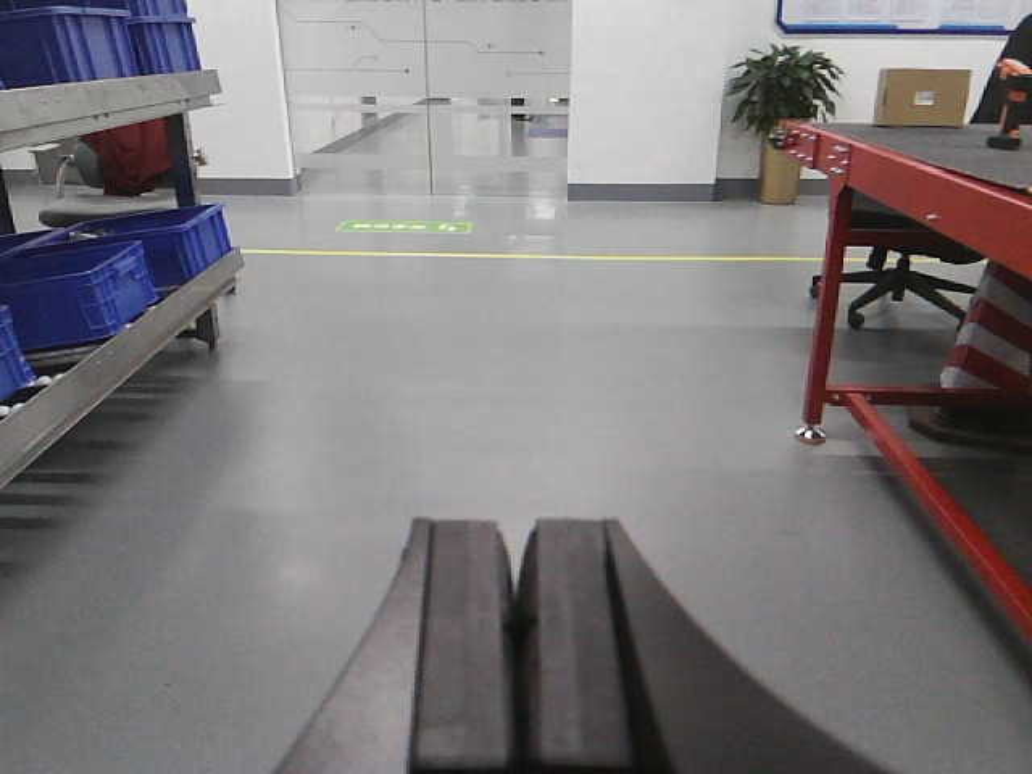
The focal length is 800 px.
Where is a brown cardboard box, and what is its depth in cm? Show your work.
Pixel: (915, 97)
Opposite edges: (878, 96), (966, 96)
Size in the image = 966 - 878 = 88 px
Real size: about 24.6 cm
Distance = focal length * real size / size in the image = 800 * 24.6 / 88 = 223.6 cm
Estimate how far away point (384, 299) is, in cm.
330.9
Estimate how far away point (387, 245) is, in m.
4.14
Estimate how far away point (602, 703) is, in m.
0.09
